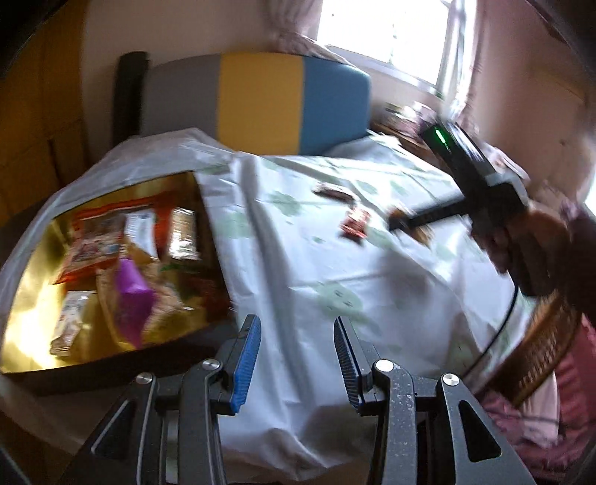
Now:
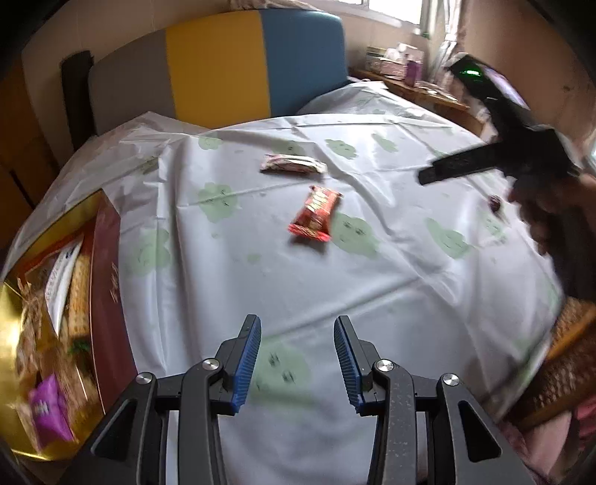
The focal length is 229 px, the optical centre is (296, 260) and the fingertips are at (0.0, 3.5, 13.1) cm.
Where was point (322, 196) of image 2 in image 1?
[359, 212]
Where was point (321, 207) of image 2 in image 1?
[359, 217]
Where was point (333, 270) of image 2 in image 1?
[369, 254]
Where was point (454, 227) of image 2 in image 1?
[446, 244]
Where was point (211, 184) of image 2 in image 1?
[277, 192]
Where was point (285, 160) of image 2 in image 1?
[331, 188]
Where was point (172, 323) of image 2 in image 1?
[257, 270]
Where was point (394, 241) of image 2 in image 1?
[404, 245]
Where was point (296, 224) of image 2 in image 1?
[344, 224]
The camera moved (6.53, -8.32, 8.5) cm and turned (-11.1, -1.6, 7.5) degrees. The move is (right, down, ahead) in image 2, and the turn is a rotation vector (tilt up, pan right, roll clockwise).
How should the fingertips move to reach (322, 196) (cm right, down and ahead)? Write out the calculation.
Match in image 1: (359, 212)
Lens distortion: small
With the camera's turn undone = (359, 212) rotated by (11.1, 1.6, -7.5) degrees = (360, 153)
Shift in y = 153 - 196 = -43 px
Pixels from centre = 153 - 260 = -107 px
Depth = (focal length × move down - pixels from centre × move ahead) / shift = (229 × (-8.32) - (-107) × 8.5) / (-43) = (-1905.28 - (-909.5)) / (-43) = -995.78 / (-43) = 23.2 cm
Right of the camera = (x - centre x) × depth / focal length = (322 - 296) × 23.2 / 229 = 2.6 cm
Down from the camera = (y - centre y) × depth / focal length = (196 - 260) × 23.2 / 229 = -6.5 cm
Offset = (right, down, depth) - fingertips = (2.6, -6.5, 23.2) - (0.0, 3.5, 13.1) = (2.6, -10.0, 10.1) cm
If I closed now, would that point be between the fingertips? no
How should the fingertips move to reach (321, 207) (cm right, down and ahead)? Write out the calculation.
Match in image 1: (359, 217)
Lens distortion: small
With the camera's turn undone = (359, 217) rotated by (11.1, 1.6, -7.5) degrees = (360, 159)
Shift in y = 159 - 207 = -48 px
Pixels from centre = 159 - 260 = -101 px
Depth = (focal length × move down - pixels from centre × move ahead) / shift = (229 × (-8.32) - (-101) × 8.5) / (-48) = (-1905.28 - (-858.5)) / (-48) = -1046.78 / (-48) = 21.8 cm
Right of the camera ≈ 2.5 cm
Down from the camera ≈ -5.2 cm
Offset = (right, down, depth) - fingertips = (2.5, -5.2, 21.8) - (0.0, 3.5, 13.1) = (2.5, -8.7, 8.7) cm
If I closed now, would that point be between the fingertips? no
